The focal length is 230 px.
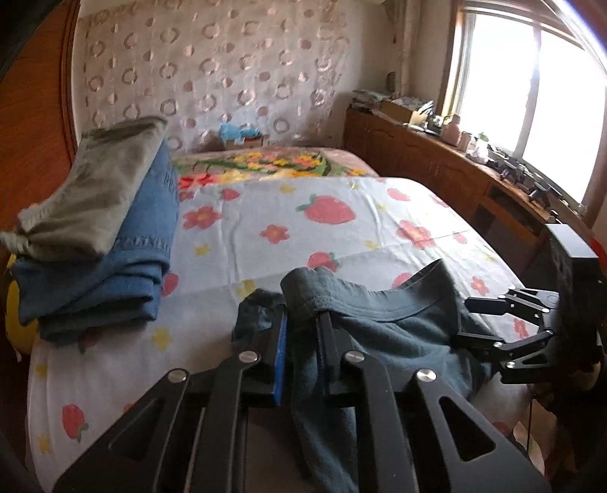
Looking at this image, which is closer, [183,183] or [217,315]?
[217,315]

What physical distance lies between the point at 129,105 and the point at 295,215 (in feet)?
6.24

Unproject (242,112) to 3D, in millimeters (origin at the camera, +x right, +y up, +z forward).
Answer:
(-486, 1155, 1639)

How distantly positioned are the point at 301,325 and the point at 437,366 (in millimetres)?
121

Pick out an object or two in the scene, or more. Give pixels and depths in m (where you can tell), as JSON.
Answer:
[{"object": "grey-green garment", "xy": [95, 189]}, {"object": "wooden cabinet", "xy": [436, 163], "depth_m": 1.253}]

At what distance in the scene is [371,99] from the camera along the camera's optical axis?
64.73 inches

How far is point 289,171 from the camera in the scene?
1.10 metres

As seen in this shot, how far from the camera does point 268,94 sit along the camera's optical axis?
159.4 centimetres

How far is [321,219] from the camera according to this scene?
31.2 centimetres

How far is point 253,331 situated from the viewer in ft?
0.51

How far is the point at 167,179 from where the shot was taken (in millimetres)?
206

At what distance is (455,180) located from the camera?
45.41 inches

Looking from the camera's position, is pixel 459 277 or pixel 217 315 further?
pixel 459 277

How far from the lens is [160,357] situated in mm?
147

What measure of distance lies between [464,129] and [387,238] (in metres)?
1.62

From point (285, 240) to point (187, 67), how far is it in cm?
184.7

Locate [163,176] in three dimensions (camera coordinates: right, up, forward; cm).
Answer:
(-14.1, 7.7, 20.0)

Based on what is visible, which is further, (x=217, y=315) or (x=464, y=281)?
(x=464, y=281)
